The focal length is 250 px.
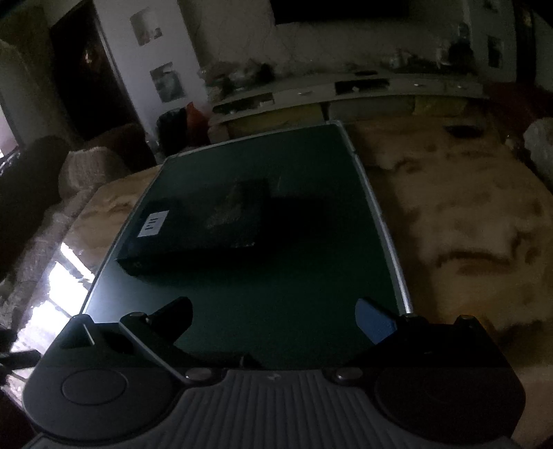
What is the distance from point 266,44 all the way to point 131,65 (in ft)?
3.877

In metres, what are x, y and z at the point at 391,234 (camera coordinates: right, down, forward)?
(0.181, -0.005, 0.371)

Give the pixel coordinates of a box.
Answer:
(194,225)

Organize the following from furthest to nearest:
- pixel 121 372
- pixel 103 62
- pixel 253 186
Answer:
pixel 103 62 → pixel 253 186 → pixel 121 372

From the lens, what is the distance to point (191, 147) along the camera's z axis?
1862 mm

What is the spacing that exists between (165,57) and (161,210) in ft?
6.317

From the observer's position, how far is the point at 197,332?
31.9 centimetres

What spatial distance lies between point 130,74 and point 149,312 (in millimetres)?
2292

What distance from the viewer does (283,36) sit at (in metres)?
1.495

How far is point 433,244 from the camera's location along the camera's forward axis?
1.102 ft

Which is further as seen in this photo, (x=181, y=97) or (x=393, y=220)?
(x=181, y=97)

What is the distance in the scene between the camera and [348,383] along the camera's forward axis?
0.172ft

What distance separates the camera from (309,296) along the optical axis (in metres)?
0.321

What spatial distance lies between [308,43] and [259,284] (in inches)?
76.20

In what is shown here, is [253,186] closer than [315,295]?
No

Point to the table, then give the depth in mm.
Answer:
(467,225), 341 mm

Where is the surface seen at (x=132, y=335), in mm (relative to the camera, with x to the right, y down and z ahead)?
(-49, 34, 75)

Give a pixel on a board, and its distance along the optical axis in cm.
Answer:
(294, 294), 32.8 cm

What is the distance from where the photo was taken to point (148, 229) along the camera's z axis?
42.9 cm

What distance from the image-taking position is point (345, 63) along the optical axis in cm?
158.5
